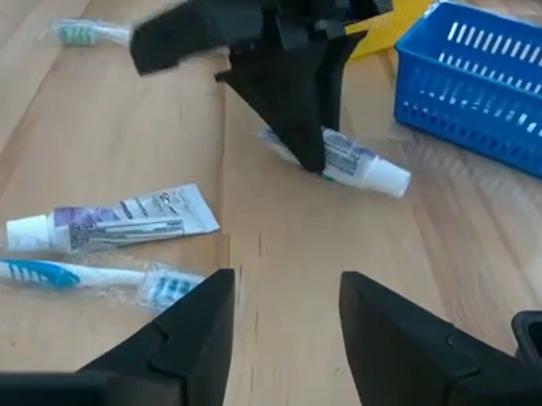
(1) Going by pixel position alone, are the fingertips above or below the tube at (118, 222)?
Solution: below
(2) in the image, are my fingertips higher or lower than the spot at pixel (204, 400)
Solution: higher
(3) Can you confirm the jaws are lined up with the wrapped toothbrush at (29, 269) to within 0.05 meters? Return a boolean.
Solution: false
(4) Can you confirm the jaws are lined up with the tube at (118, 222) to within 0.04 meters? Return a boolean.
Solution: false
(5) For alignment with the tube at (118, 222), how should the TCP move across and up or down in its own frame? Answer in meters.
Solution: left by 0.078 meters; down by 0.026 meters
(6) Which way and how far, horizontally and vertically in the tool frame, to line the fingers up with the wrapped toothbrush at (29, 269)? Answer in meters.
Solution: left by 0.115 meters; down by 0.041 meters
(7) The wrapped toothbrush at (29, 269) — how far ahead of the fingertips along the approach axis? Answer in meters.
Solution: 0.083 meters
